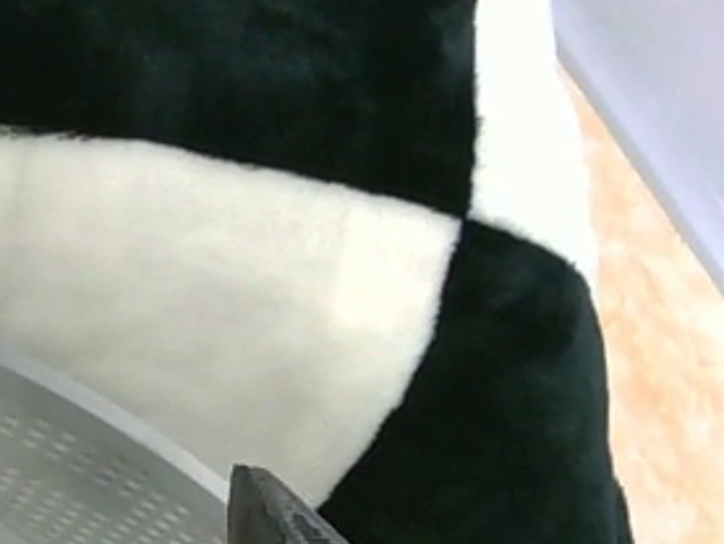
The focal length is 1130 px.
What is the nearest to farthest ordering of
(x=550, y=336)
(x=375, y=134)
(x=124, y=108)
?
(x=124, y=108) < (x=375, y=134) < (x=550, y=336)

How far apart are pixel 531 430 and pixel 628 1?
16.08 inches

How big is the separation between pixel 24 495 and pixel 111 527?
1.7 centimetres

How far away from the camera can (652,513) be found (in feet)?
1.679

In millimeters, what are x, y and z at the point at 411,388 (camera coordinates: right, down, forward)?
(11, 28, 276)

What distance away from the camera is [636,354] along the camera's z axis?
0.554 m

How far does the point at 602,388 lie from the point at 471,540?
5.2 centimetres

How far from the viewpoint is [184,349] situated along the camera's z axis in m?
0.259

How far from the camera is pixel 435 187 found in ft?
0.883

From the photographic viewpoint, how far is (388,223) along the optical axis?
26.3 centimetres

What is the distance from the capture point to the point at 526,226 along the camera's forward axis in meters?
0.286

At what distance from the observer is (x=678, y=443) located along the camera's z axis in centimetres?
54.1

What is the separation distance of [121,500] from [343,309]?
0.089m

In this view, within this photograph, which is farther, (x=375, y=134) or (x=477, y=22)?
(x=477, y=22)

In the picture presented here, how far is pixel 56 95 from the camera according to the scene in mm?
235

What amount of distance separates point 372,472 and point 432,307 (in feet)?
0.159

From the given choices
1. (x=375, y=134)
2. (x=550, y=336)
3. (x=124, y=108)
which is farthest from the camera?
(x=550, y=336)

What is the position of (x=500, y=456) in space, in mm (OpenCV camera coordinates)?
(33, 46, 291)

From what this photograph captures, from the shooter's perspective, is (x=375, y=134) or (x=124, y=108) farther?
(x=375, y=134)

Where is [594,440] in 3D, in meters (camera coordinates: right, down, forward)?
(0.058, 0.044, 0.306)

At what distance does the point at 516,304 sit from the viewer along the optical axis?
283 mm

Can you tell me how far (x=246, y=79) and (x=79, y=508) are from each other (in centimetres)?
10.4
